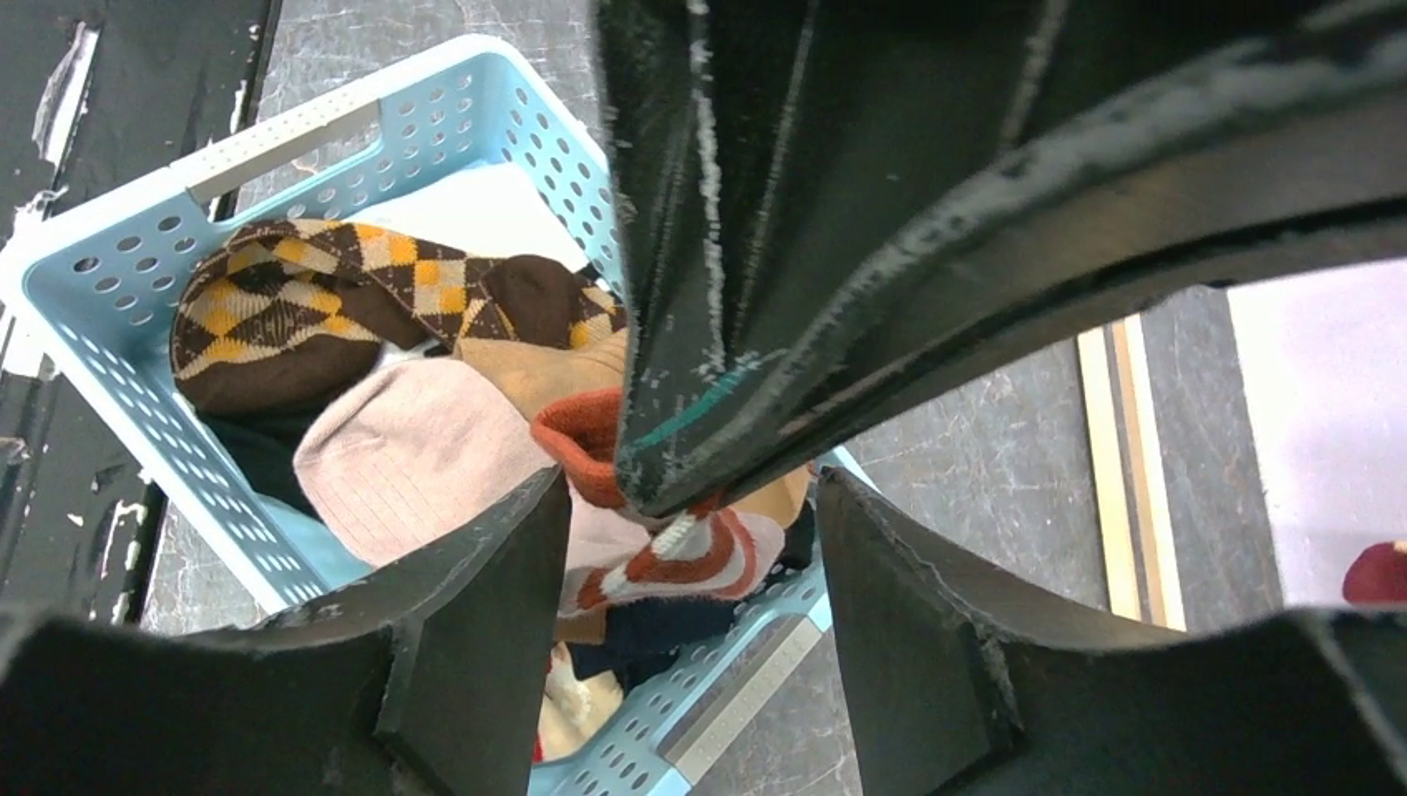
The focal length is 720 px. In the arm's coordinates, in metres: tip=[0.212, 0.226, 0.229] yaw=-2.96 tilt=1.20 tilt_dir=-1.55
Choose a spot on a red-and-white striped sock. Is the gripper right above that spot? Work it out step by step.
Red-and-white striped sock: pixel (696, 556)
Going straight down, the gripper lands at: (692, 480)
Error right in the image ≈ -0.009 m
Error up in the image ≈ -0.018 m
Image right, in the arm's axes = (cos(yaw), sin(yaw)) = (cos(-2.96), sin(-2.96)) = (-0.984, -0.181)
Image up, in the arm's axes = (-sin(yaw), cos(yaw)) = (0.181, -0.984)
Move = error right × image right + error up × image up = -0.009 × (-0.984, -0.181) + (-0.018) × (0.181, -0.984) = (0.006, 0.019) m
New position = tip + move = (0.212, 0.226) + (0.006, 0.019) = (0.218, 0.245) m
Length of the move = √(0.006² + 0.019²) = 0.01992 m
Lined up (within 0.02 m)? 0.01992 < 0.02, so yes
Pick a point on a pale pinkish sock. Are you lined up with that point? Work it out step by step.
Pale pinkish sock: pixel (417, 465)
Going straight down, the gripper lands at: (692, 480)
Error right in the image ≈ -0.055 m
Error up in the image ≈ 0.026 m
Image right, in the arm's axes = (cos(yaw), sin(yaw)) = (cos(-2.96), sin(-2.96)) = (-0.984, -0.181)
Image up, in the arm's axes = (-sin(yaw), cos(yaw)) = (0.181, -0.984)
Move = error right × image right + error up × image up = -0.055 × (-0.984, -0.181) + 0.026 × (0.181, -0.984) = (0.059, -0.016) m
New position = tip + move = (0.212, 0.226) + (0.059, -0.016) = (0.271, 0.210) m
Length of the move = √(0.059² + (-0.016)²) = 0.061 m
Lined up (within 0.02 m)? 0.061 ≥ 0.02, so no
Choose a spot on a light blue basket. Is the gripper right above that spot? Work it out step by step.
Light blue basket: pixel (92, 274)
Going straight down, the gripper lands at: (692, 480)
Error right in the image ≈ -0.172 m
Error up in the image ≈ 0.089 m
Image right, in the arm's axes = (cos(yaw), sin(yaw)) = (cos(-2.96), sin(-2.96)) = (-0.984, -0.181)
Image up, in the arm's axes = (-sin(yaw), cos(yaw)) = (0.181, -0.984)
Move = error right × image right + error up × image up = -0.172 × (-0.984, -0.181) + 0.089 × (0.181, -0.984) = (0.185, -0.056) m
New position = tip + move = (0.212, 0.226) + (0.185, -0.056) = (0.397, 0.170) m
Length of the move = √(0.185² + (-0.056)²) = 0.193 m
Lined up (within 0.02 m)? 0.193 ≥ 0.02, so no
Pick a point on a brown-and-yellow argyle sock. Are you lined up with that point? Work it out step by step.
Brown-and-yellow argyle sock: pixel (317, 299)
Going straight down, the gripper lands at: (692, 480)
Error right in the image ≈ -0.105 m
Error up in the image ≈ 0.108 m
Image right, in the arm's axes = (cos(yaw), sin(yaw)) = (cos(-2.96), sin(-2.96)) = (-0.984, -0.181)
Image up, in the arm's axes = (-sin(yaw), cos(yaw)) = (0.181, -0.984)
Move = error right × image right + error up × image up = -0.105 × (-0.984, -0.181) + 0.108 × (0.181, -0.984) = (0.123, -0.087) m
New position = tip + move = (0.212, 0.226) + (0.123, -0.087) = (0.335, 0.139) m
Length of the move = √(0.123² + (-0.087)²) = 0.151 m
Lined up (within 0.02 m)? 0.151 ≥ 0.02, so no
